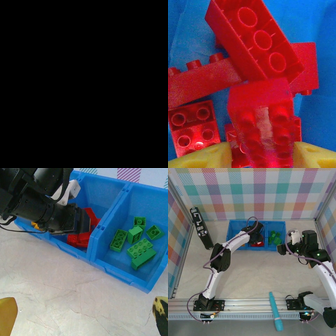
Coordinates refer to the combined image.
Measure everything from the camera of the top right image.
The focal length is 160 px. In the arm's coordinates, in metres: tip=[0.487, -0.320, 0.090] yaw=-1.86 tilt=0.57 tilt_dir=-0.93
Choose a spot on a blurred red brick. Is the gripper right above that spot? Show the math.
Blurred red brick: at (262, 118)
Spot straight below the gripper: (261, 150)
Error right in the picture: about -0.004 m
Error up in the picture: about 0.022 m
Picture right, in the arm's axes = (cos(yaw), sin(yaw)) = (cos(-1.86), sin(-1.86)) = (-0.285, -0.958)
Picture up, in the arm's axes = (-sin(yaw), cos(yaw)) = (0.958, -0.285)
Move = error right * picture right + error up * picture up = -0.004 * (-0.285, -0.958) + 0.022 * (0.958, -0.285) = (0.022, -0.002) m
Goal = tip + move = (0.487, -0.320) + (0.022, -0.002) = (0.509, -0.322) m
Length of the move = sqrt(0.022^2 + (-0.002)^2) = 0.022 m
Lined up (within 0.02 m)? 0.022 >= 0.02, so no
